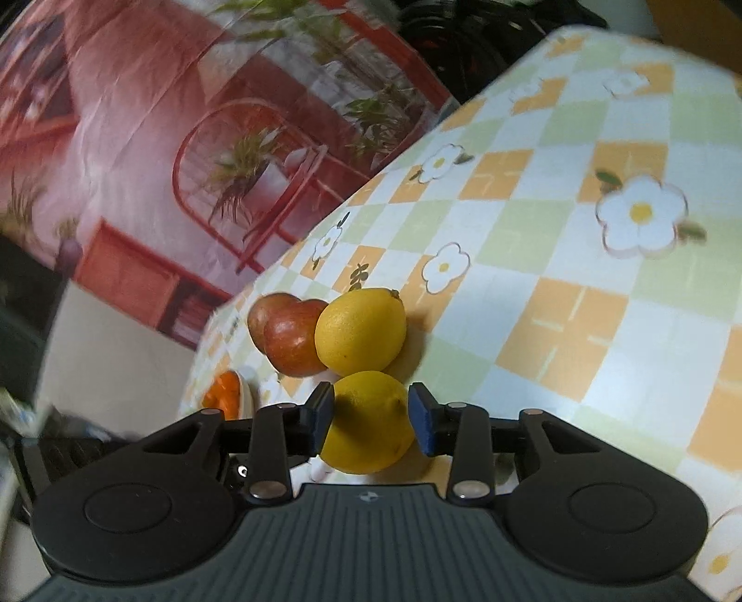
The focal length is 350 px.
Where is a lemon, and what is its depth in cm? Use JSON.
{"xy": [361, 329], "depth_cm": 22.0}
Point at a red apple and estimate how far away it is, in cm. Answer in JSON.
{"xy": [290, 329], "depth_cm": 28.1}
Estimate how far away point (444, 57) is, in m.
0.989
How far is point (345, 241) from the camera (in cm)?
42.3
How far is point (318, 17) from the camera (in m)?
0.800
